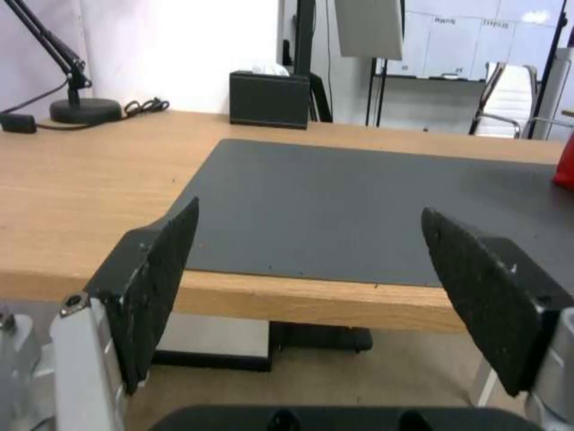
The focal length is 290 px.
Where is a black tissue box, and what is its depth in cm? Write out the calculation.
Position in the image: (274, 100)
Edges: (230, 97), (308, 103)
Span in pixels = √((308 - 230)² + (103 - 97)²) = 78 px
True span ≈ 19.9 cm
Distance from the camera = focal length · true span / span in pixels = 290 · 19.9 / 78 = 74.0 cm
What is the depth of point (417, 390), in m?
1.206
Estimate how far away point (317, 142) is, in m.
0.656
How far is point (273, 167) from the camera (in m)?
0.502
